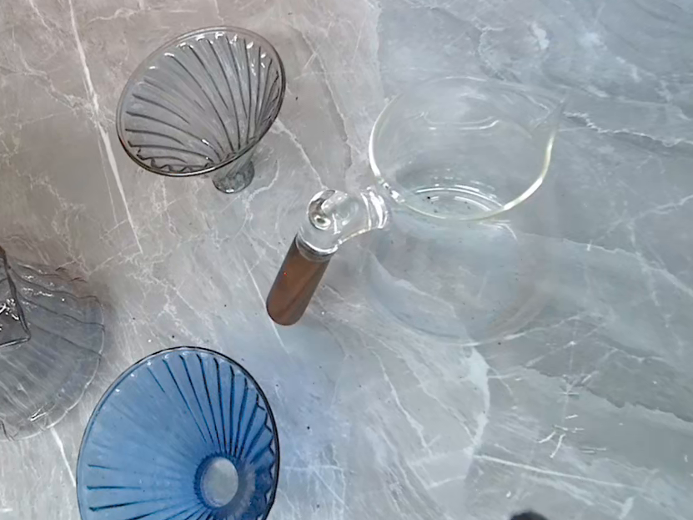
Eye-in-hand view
**So how far away from us is pixel <585, 278> in this picture? Give it in mm.**
Approximately 351 millimeters.

**What is the distance between the camera and pixel <574, 73>? Give it in mm.**
It's roughly 411 millimeters from the lens.

**Not the pixel distance, the real one: how far is pixel <45, 116> from pixel <585, 278>? Give it in mm.**
431 millimeters

**Pixel <629, 322> vs pixel <453, 86>, which is nearer the lens?**
Pixel <629, 322>, it seems.

**Which one's further back, pixel <132, 342> or pixel <45, 116>?**
Pixel <45, 116>, by depth.

